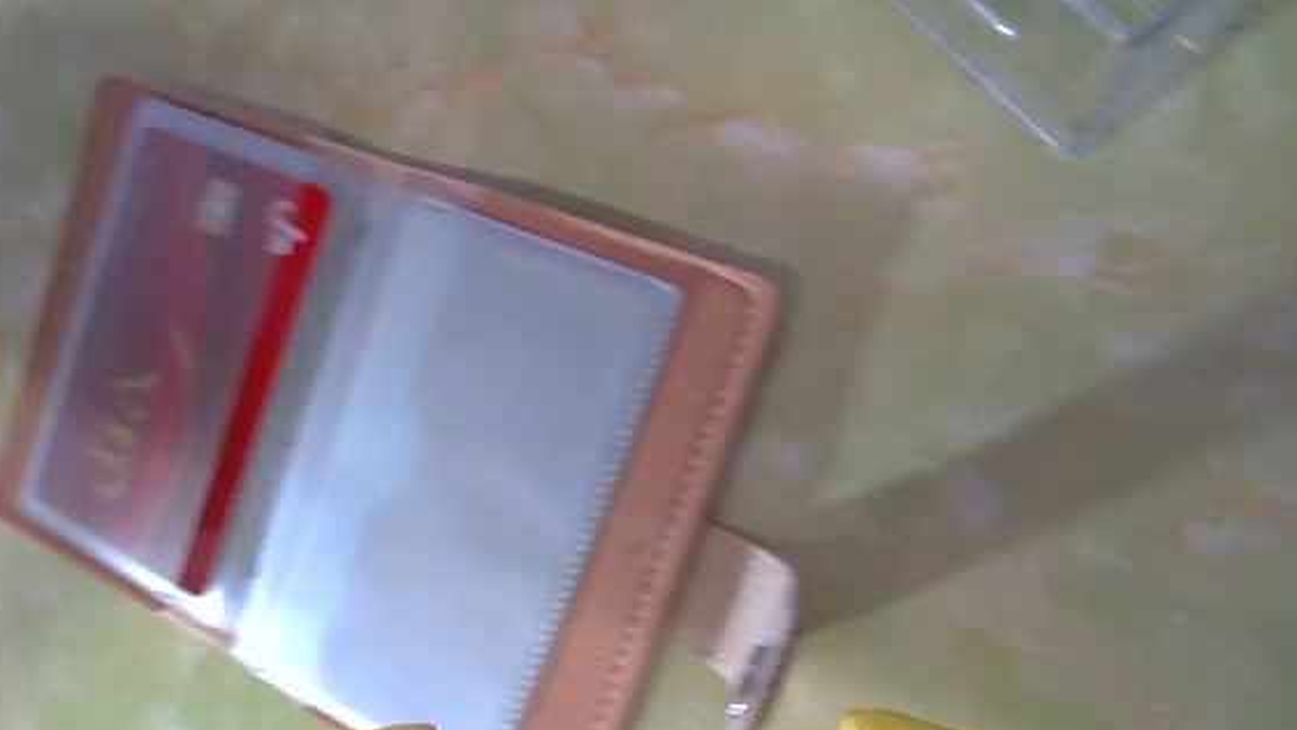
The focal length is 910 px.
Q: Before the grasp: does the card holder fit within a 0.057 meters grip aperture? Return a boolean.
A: false
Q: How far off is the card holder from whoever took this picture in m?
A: 0.162
